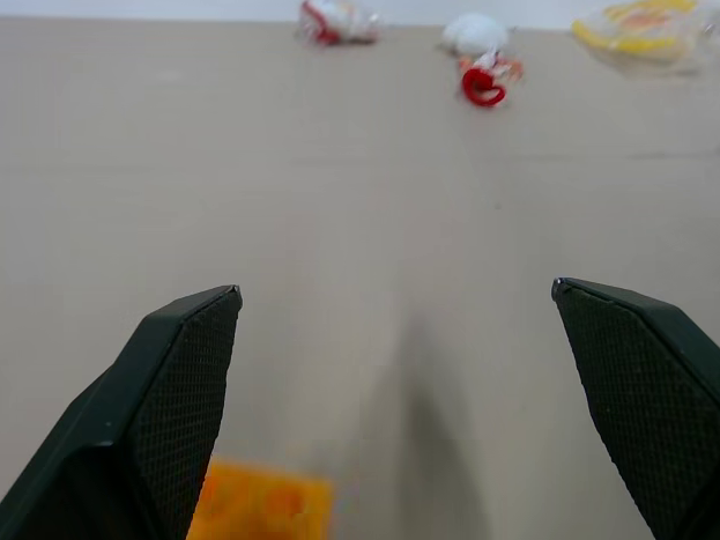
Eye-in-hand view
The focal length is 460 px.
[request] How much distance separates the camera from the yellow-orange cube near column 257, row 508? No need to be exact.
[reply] 11 cm
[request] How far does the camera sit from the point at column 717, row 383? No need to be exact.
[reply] 6 cm
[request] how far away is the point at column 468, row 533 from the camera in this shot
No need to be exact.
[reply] 12 cm
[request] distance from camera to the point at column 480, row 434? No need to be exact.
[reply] 15 cm
